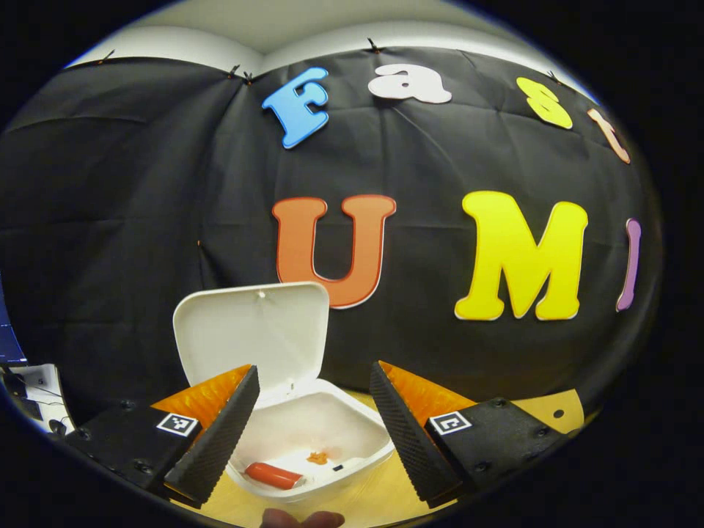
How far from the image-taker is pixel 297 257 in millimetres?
549

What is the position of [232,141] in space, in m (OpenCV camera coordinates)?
(-0.362, -0.449, 0.580)

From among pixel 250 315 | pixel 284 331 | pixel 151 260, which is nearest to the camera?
pixel 250 315

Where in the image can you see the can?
(272, 476)

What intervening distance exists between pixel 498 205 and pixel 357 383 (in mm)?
585

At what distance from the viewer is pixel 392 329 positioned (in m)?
0.50

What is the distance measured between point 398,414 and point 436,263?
0.41 m

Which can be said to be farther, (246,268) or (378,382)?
(246,268)

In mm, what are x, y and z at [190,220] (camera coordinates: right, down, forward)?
(-484, -157, 576)

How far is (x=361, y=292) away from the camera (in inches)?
20.19

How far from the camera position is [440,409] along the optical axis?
81 mm

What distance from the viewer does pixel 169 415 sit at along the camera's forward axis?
5.0cm

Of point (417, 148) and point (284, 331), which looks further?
point (417, 148)

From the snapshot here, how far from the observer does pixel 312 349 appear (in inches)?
11.22

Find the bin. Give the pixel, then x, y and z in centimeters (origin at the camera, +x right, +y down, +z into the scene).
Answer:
(308,433), at (-5.9, 31.3, 28.1)

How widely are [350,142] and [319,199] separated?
0.18m

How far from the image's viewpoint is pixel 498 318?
0.43 metres

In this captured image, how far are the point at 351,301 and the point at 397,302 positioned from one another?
4.09 inches

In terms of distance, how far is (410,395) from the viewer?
98mm
